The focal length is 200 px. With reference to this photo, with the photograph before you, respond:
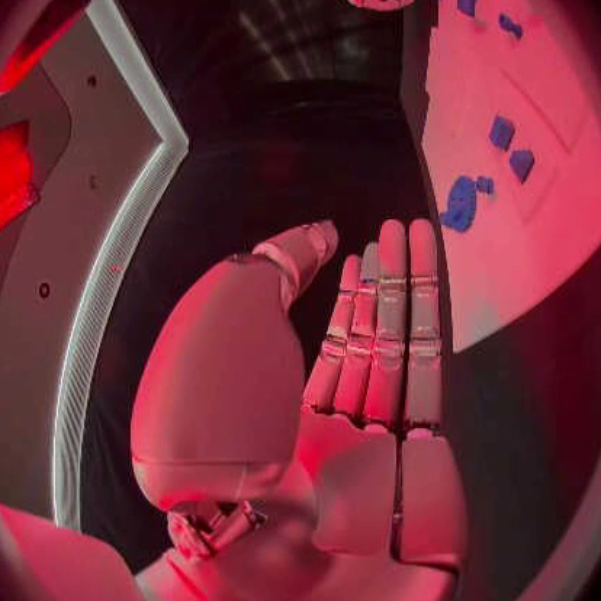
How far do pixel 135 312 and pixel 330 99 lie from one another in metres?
1.817

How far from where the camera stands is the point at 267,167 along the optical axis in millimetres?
1061

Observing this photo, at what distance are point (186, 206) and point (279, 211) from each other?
74.8cm

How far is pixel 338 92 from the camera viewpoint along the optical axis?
1114 millimetres

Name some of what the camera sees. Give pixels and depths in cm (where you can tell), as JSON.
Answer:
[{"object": "disc", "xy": [459, 203], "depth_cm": 19.5}, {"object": "board", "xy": [521, 95]}]

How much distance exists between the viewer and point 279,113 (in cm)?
124.7

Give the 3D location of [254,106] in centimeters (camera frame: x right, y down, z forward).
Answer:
(-37.2, -131.2, 132.9)

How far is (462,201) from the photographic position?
0.190 meters

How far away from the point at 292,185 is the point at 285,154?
245 millimetres

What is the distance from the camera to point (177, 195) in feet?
4.154

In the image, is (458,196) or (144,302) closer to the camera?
(458,196)

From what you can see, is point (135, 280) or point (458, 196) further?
point (135, 280)

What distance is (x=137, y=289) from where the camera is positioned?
3.509 ft

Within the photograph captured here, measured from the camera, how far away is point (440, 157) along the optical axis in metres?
0.262

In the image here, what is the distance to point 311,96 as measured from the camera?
1.182 m

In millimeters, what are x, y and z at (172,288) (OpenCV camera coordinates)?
(-721, -54, 966)

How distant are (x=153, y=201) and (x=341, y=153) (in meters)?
1.529

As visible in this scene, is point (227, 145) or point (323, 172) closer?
point (323, 172)
